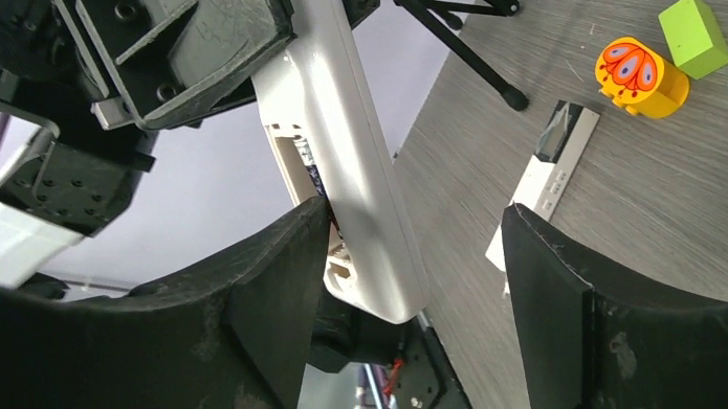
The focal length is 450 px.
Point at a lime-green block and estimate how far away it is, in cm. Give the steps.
Pixel: (693, 35)
Edge pixels: (678, 0), (709, 74)
Apparent size = √((709 − 678)² + (74 − 0)²) = 80 px
Physical size ≈ 5.5 cm
Distance = focal length × physical size / apparent size = 450 × 5.5 / 80 = 30.9 cm
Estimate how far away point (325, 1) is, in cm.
12.1
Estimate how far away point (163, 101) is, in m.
0.15
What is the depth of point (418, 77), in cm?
72.7
